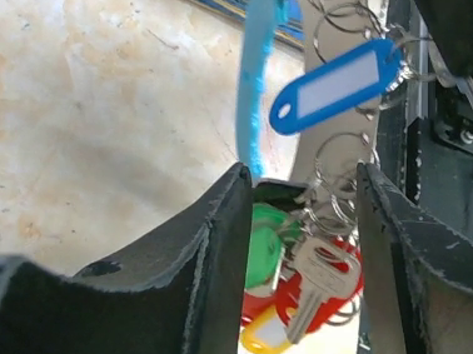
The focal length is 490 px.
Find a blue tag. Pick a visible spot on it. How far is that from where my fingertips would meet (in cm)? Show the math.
Where the fingertips would meet: pixel (304, 176), depth ≈ 14.9 cm
Blue tag: pixel (361, 74), depth ≈ 14.0 cm
Ahead = object depth - fingertip depth = 14.0 - 14.9 = -0.9 cm
Right of the fingertips ≈ 1.6 cm
Down from the fingertips ≈ -3.0 cm
Total distance = sqrt(ahead^2 + right^2 + down^2) = sqrt((-0.9)^2 + 1.6^2 + (-3.0)^2) = 3.5 cm
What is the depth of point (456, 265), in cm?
7.4
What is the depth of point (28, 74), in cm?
30.5
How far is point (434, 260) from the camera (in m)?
0.077
